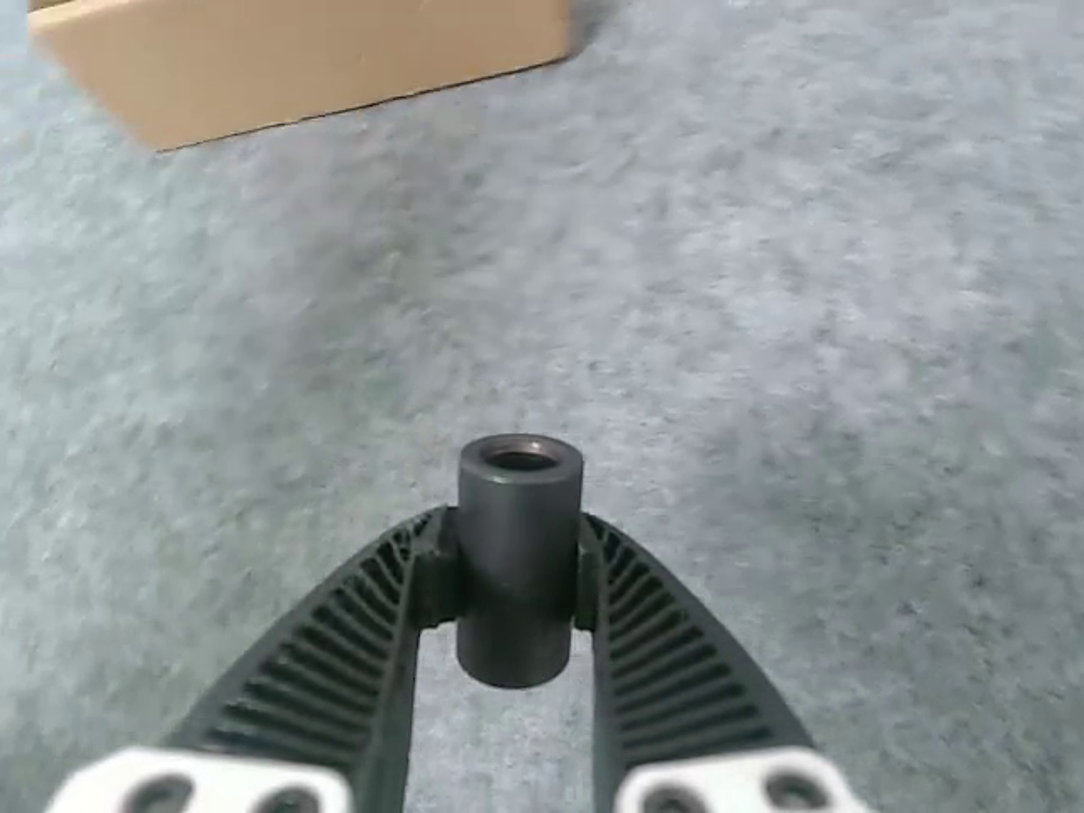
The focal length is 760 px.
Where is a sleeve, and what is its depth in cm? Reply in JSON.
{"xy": [519, 568], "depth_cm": 11.9}
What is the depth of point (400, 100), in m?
0.307
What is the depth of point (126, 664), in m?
0.242
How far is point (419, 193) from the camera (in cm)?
28.8
